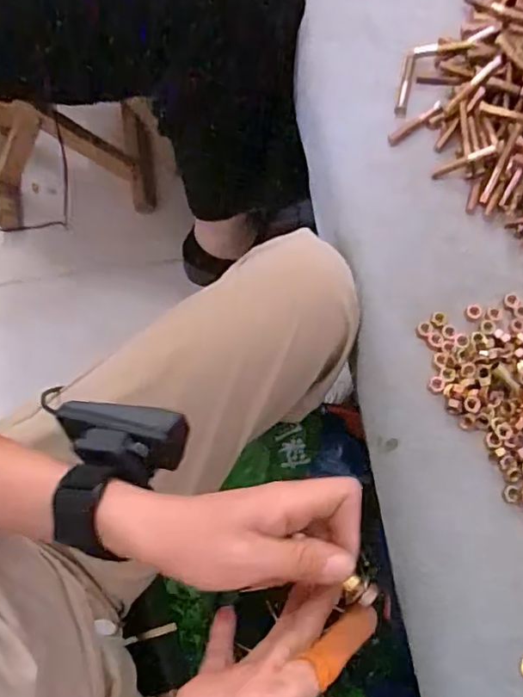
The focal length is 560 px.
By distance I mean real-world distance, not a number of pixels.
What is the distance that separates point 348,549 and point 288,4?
1.719ft

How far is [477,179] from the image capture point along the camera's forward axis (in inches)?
19.29

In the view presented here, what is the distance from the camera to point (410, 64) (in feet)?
1.777

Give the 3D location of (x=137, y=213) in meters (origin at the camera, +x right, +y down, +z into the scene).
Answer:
(-0.201, -0.199, 1.026)

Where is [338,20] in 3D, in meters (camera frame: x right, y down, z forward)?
(0.069, -0.262, 0.555)

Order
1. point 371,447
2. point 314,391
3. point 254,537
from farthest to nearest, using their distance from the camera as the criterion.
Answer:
point 314,391, point 371,447, point 254,537

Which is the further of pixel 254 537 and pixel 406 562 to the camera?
pixel 406 562

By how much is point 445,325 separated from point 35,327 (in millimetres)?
731

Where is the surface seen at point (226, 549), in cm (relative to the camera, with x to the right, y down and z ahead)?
(-1.7, 10.0, 25.9)

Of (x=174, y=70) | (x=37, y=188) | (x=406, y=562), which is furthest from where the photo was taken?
(x=37, y=188)

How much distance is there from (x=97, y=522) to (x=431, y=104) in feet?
1.441

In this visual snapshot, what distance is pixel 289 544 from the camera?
268 millimetres

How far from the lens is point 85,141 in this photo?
3.164ft

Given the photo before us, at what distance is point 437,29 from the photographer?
55.1 centimetres

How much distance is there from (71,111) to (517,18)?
644 millimetres

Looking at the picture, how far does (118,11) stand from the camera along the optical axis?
668mm

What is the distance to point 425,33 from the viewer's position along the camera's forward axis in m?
0.550

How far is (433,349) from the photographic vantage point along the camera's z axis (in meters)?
0.432

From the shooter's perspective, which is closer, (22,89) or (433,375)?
(433,375)

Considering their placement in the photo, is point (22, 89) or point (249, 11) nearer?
point (249, 11)

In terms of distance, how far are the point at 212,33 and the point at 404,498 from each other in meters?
0.508

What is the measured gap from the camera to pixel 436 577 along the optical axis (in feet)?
1.194

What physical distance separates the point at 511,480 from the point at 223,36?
0.521m
